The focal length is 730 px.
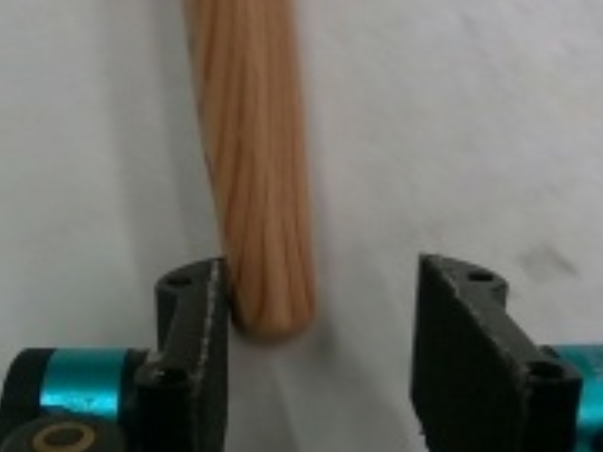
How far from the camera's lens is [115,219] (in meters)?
0.117

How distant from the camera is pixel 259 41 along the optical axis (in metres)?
0.104

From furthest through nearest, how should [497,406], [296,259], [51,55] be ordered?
[51,55] → [296,259] → [497,406]

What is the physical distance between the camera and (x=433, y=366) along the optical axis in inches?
3.53

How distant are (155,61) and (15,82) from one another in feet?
0.080

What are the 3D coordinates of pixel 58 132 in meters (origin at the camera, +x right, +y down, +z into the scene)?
(-0.041, -0.016, 0.121)

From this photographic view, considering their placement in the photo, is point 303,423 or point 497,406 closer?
point 497,406

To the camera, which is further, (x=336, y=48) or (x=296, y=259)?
(x=336, y=48)

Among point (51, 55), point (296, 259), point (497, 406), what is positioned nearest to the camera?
point (497, 406)

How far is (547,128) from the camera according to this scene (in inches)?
5.22

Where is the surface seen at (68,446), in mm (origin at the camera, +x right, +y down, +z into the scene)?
(-21, 20, 63)

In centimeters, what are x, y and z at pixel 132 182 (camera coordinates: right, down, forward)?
(-2.8, -0.7, 12.0)

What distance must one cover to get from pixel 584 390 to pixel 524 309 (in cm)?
4.7

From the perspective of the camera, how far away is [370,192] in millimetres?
124

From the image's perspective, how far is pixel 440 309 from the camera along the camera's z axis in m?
0.089

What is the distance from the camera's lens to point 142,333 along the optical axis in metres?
0.109

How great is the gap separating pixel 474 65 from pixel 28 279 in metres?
0.086

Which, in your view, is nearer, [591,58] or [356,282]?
[356,282]

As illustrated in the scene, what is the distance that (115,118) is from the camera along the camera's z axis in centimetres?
12.3

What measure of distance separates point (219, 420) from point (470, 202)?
0.206ft

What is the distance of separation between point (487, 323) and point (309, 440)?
0.135 ft

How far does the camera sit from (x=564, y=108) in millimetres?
135
